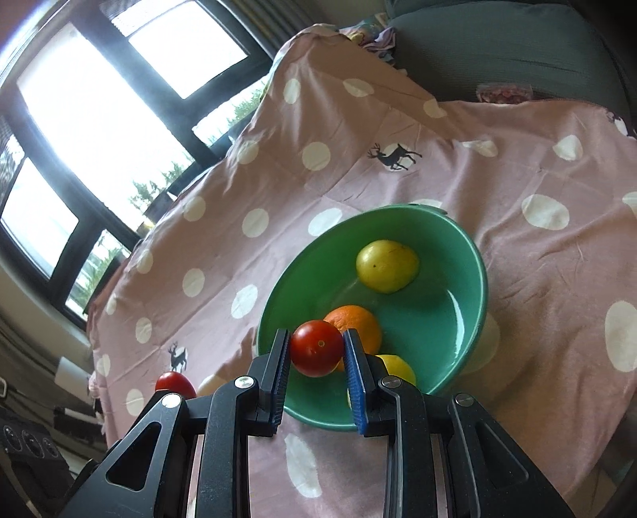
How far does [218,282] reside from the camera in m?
0.48

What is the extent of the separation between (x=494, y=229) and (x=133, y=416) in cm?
71.9

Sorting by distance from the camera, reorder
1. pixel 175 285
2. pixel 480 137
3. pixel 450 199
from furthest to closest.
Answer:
pixel 175 285 → pixel 480 137 → pixel 450 199

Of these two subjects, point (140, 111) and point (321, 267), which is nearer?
point (321, 267)

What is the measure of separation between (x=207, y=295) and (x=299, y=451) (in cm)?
38.6

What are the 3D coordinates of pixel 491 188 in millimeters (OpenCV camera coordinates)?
(231, -111, 250)

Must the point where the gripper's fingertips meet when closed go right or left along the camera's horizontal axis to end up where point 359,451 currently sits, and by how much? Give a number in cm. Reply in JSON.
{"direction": "right", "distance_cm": 3.3}

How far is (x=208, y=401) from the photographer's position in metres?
0.07

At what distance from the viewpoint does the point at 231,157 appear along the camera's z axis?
1.786 feet

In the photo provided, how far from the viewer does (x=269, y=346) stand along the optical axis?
213 mm

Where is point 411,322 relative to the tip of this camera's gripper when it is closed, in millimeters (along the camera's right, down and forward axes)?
(86, 9, 84)

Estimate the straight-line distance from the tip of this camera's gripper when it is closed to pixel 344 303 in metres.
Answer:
0.14

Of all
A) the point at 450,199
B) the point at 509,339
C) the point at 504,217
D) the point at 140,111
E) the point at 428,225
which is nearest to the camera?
the point at 509,339

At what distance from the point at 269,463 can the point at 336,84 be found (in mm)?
631

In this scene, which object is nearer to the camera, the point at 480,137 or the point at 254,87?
the point at 480,137

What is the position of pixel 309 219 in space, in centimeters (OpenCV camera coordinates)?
(-1.2, -9.5, 43.6)

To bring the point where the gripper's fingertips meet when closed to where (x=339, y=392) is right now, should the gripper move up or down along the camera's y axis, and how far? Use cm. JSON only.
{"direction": "down", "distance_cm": 7.0}

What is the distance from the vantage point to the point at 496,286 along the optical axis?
0.18m

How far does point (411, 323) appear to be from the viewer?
21.3 centimetres

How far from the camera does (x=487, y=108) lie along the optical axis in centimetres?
29.4

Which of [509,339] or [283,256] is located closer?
[509,339]

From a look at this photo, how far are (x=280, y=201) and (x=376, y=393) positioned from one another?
1.547 feet

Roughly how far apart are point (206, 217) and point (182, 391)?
1.631 ft

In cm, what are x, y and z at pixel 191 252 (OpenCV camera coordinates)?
(-29.1, -4.8, 51.7)

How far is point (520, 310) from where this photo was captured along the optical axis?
0.498 feet

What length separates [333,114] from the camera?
1.425 ft

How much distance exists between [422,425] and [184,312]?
1.723ft
